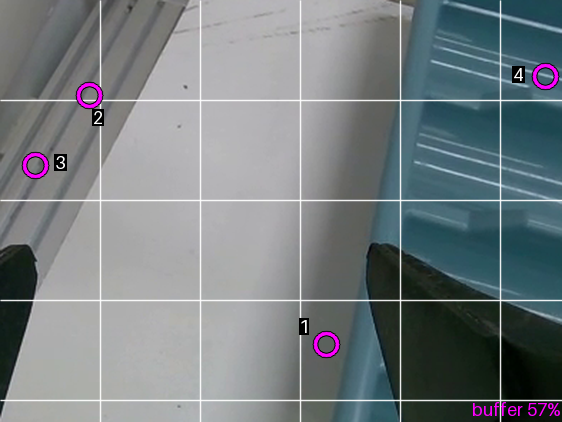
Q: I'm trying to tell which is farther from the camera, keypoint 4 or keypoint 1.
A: Keypoint 4.
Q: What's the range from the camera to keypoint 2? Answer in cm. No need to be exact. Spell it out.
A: Fifty-three centimetres.
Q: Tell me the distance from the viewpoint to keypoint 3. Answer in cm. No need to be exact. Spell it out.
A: Forty-nine centimetres.
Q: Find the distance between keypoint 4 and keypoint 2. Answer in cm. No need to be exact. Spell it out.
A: Forty-four centimetres.
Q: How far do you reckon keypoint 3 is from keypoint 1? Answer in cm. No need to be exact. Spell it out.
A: Thirty centimetres.
